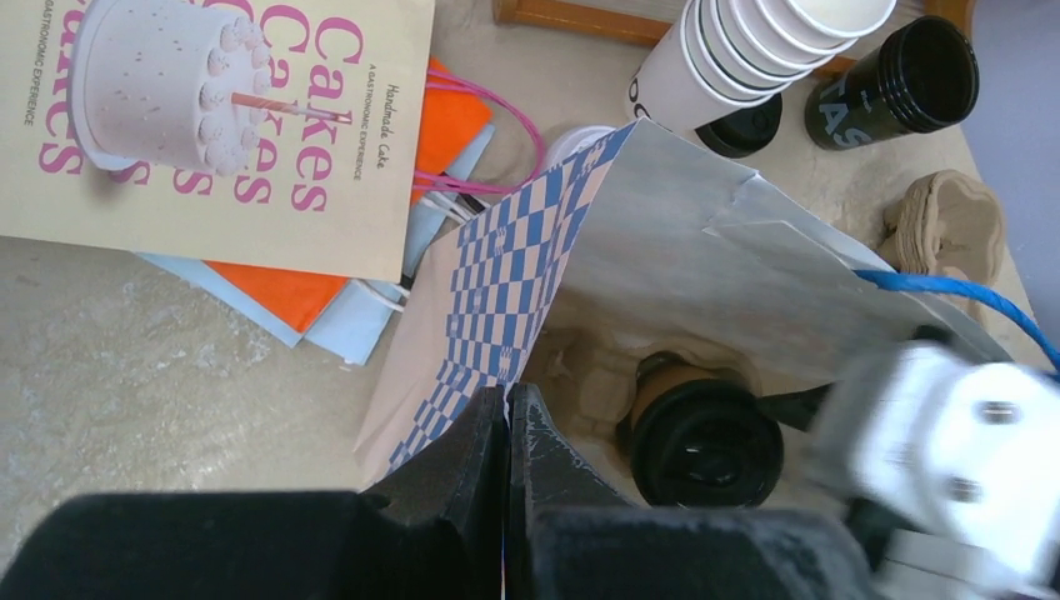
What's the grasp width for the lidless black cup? 73 millimetres
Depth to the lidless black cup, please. 411 millimetres
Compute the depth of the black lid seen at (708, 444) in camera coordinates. 311 millimetres
